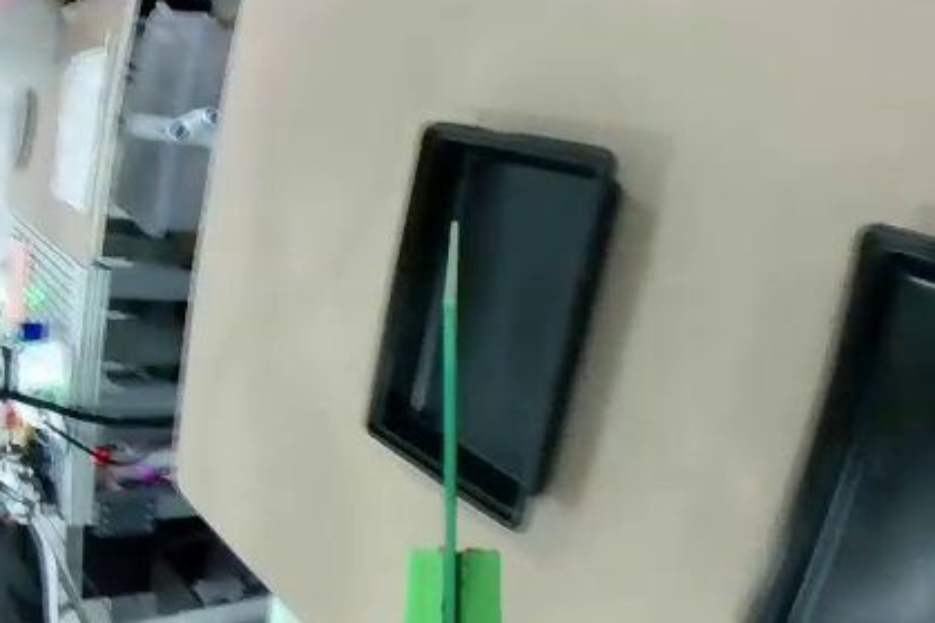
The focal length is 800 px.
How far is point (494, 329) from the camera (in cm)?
44.1
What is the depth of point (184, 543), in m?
2.635
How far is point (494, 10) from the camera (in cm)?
43.8
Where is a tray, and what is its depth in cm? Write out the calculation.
Location: (532, 197)
Endpoints: (459, 463), (526, 137)
Apparent span = √((526 - 459)² + (463 - 137)²) = 333 px
Actual span ≈ 18.4 cm
Distance from the camera = focal length · actual span / apparent span = 800 · 18.4 / 333 = 44.2 cm
